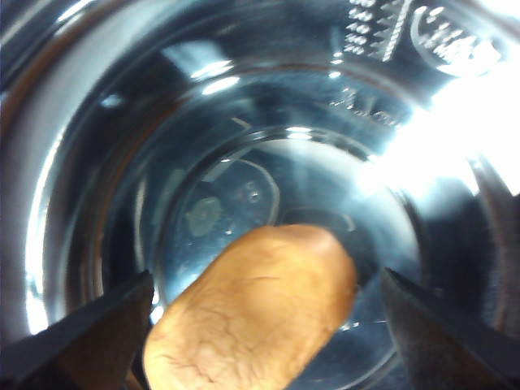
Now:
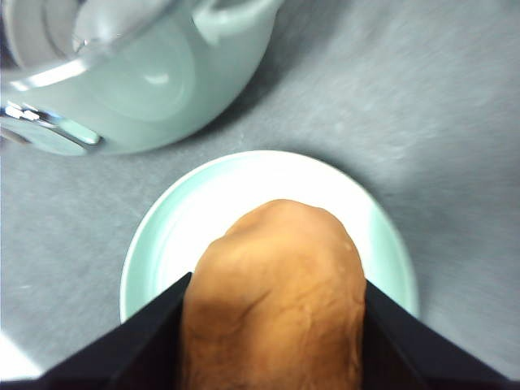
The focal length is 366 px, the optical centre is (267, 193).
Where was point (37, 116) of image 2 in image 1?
out of view
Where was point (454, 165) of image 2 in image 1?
out of view
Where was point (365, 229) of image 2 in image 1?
out of view
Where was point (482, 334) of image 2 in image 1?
out of view
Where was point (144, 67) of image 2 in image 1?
out of view
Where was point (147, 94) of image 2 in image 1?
out of view
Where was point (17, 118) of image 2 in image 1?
out of view
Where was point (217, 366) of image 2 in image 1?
moved
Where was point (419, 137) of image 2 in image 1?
out of view
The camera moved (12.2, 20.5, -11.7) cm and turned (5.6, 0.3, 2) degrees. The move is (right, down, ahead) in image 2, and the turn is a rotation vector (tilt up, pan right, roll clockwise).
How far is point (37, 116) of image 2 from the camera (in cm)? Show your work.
In image 1: out of view, so can't triangulate
Estimated depth ≈ 20.7 cm
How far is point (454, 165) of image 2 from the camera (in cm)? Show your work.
In image 1: out of view, so can't triangulate
Estimated depth ≈ 27.1 cm
